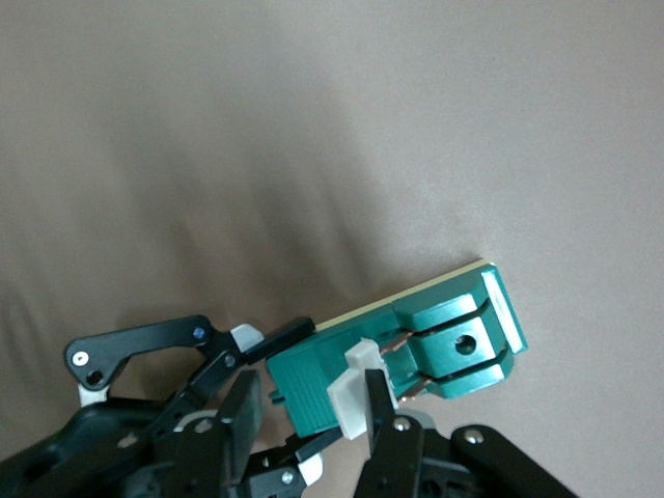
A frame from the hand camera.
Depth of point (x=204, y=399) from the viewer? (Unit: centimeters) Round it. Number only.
18
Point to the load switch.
(x=415, y=349)
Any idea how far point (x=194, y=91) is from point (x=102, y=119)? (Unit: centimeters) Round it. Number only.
6
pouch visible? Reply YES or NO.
NO
